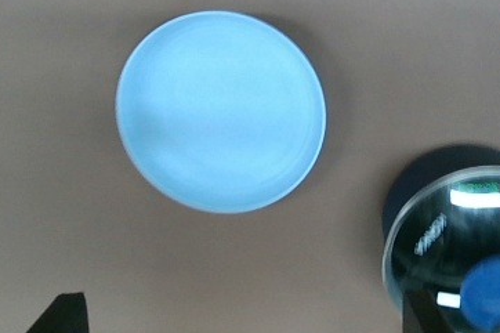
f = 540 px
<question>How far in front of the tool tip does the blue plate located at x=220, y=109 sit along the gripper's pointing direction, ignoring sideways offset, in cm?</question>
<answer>36.3 centimetres from the fingertips.</answer>
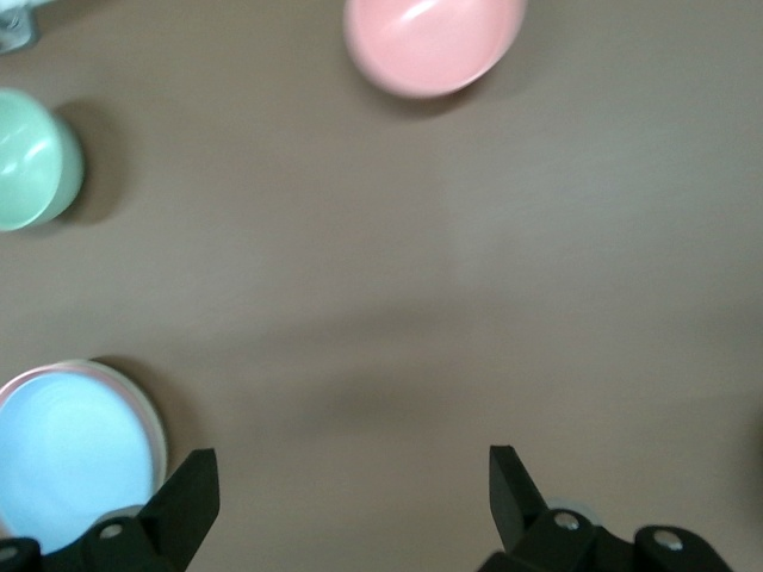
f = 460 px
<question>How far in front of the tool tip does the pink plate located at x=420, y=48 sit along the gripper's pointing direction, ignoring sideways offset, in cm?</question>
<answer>27.6 centimetres from the fingertips.</answer>
